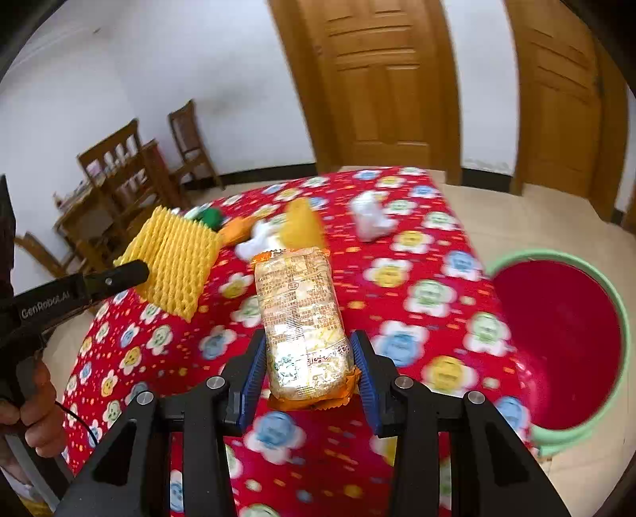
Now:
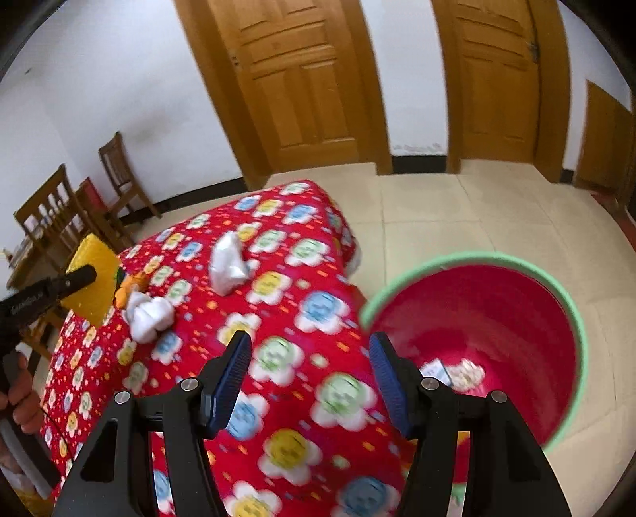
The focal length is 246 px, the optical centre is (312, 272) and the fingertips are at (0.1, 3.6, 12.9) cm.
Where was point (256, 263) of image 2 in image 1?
[394, 222]
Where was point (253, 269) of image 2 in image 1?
[394, 225]
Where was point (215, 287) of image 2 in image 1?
[363, 232]
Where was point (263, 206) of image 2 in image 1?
[385, 180]
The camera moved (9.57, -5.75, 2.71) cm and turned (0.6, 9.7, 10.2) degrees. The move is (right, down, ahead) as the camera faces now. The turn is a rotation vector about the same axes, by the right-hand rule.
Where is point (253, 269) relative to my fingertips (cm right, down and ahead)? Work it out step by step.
In image 1: (394, 225)
Lens distortion: small
With the camera's turn undone = (394, 225) rotated by (-0.6, -9.7, -10.2) degrees = (341, 220)
Disparity in x = 341 − 253 = 88 px
Pixels from centre = 341 − 312 = 29 px
Depth = (focal length × move right − pixels from centre × move ahead) ÷ disparity = (246 × 9.57 − 29 × 2.71) ÷ 88 = (2354.22 − 78.59) ÷ 88 = 2275.63 ÷ 88 = 25.9 cm
Right of the camera = (x − centre x) × depth ÷ focal length = (253 − 312) × 25.9 ÷ 246 = -6.2 cm
Down from the camera = (y − centre y) × depth ÷ focal length = (269 − 272) × 25.9 ÷ 246 = -0.3 cm
From the fingertips = (right, down, depth) − fingertips = (-6.2, -0.3, 25.9) − (0.1, 3.6, 12.9) = (-6.3, -3.9, 13.0) cm
If I closed now, would that point be between the fingertips? no
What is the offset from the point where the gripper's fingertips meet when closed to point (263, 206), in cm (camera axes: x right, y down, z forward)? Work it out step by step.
In image 1: (385, 180)
Lens distortion: too large to triangulate
Estimated depth ≈ 33.5 cm
Right of the camera ≈ -7.0 cm
Down from the camera ≈ -9.3 cm
From the fingertips = (right, down, depth) − fingertips = (-7.0, -9.3, 33.5) − (0.1, 3.6, 12.9) = (-7.1, -12.9, 20.6) cm
If I closed now, would that point be between the fingertips? no
